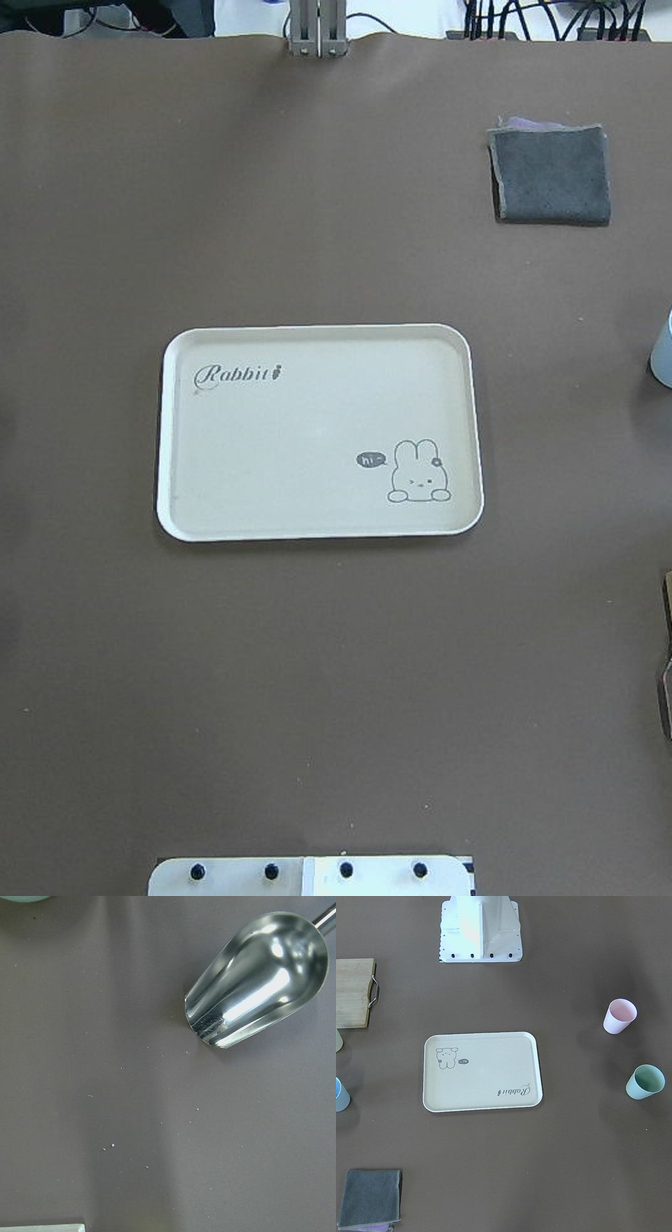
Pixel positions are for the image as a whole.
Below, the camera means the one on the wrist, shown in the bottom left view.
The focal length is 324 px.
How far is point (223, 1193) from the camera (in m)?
0.348
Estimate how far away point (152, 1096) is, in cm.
35.7
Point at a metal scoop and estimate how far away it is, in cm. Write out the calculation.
Position in the image: (256, 980)
Opposite edges: (245, 927), (313, 996)
Apparent span = √((313 - 245)² + (996 - 927)²) = 97 px
True span ≈ 9.4 cm
Distance = focal length · true span / apparent span = 324 · 9.4 / 97 = 31.4 cm
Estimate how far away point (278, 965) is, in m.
0.318
